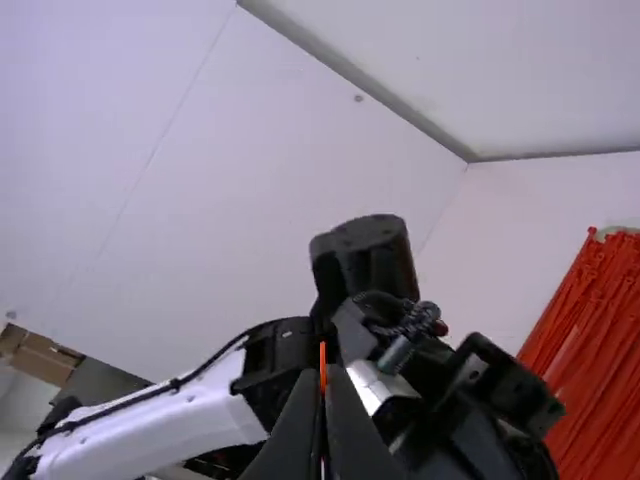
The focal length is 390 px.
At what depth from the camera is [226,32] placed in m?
0.752

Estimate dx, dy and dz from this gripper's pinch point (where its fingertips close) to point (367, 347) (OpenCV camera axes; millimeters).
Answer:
(20, 11, 81)

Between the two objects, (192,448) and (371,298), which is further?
(192,448)

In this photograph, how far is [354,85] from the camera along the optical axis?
82.4 cm

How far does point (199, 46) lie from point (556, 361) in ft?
2.579

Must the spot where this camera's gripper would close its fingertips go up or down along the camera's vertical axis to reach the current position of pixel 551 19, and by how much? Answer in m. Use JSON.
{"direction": "up", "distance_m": 0.290}

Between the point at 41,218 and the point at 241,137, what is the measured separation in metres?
0.407

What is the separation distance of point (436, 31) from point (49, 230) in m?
0.759

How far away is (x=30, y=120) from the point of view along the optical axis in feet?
2.309

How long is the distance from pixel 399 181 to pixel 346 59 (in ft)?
0.913

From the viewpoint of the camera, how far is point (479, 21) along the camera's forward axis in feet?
1.643

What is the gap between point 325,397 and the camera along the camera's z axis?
0.266ft

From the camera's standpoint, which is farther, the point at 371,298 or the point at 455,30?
the point at 455,30

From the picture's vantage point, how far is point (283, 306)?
861 millimetres

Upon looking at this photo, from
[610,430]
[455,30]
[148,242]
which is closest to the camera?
[610,430]

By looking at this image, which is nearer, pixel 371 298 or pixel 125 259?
pixel 371 298

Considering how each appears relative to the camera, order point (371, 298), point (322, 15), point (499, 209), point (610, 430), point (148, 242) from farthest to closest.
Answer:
point (148, 242), point (499, 209), point (322, 15), point (610, 430), point (371, 298)

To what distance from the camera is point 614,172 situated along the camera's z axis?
0.547 metres

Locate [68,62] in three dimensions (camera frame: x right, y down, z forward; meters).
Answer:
(-0.457, -0.330, 0.702)

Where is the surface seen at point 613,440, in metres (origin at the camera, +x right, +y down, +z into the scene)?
(0.288, 0.193, 0.383)

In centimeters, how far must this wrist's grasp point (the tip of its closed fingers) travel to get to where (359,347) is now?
8.6

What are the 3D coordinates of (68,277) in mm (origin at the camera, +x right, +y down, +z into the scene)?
(-493, 64, 757)

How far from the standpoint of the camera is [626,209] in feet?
1.641

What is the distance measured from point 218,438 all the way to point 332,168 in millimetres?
642

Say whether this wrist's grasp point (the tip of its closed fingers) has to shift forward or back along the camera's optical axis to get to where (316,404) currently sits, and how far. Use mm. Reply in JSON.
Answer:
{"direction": "back", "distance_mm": 22}

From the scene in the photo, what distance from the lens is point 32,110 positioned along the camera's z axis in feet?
2.302

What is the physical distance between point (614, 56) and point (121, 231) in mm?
816
